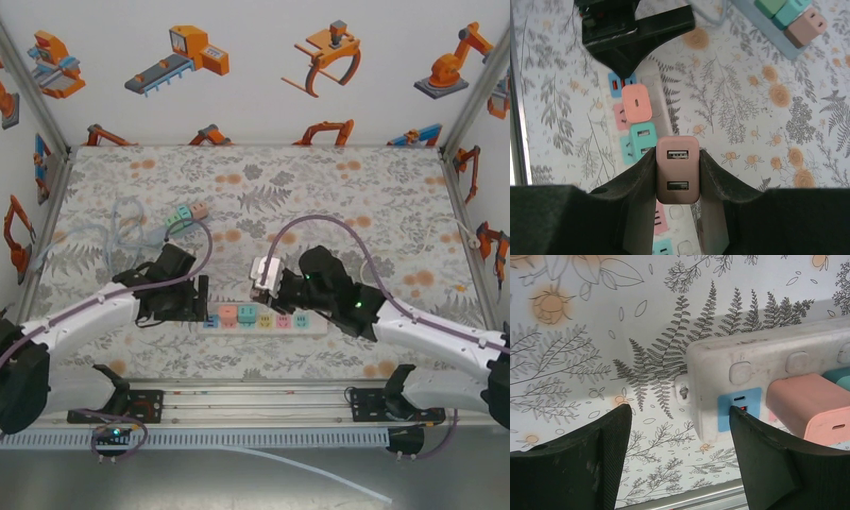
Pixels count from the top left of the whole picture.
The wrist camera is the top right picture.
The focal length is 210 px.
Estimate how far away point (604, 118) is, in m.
0.279
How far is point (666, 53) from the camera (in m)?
0.324
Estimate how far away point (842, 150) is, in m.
0.364
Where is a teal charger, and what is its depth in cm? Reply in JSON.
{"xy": [642, 138], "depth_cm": 21.0}
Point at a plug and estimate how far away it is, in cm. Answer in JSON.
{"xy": [677, 178], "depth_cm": 12.1}
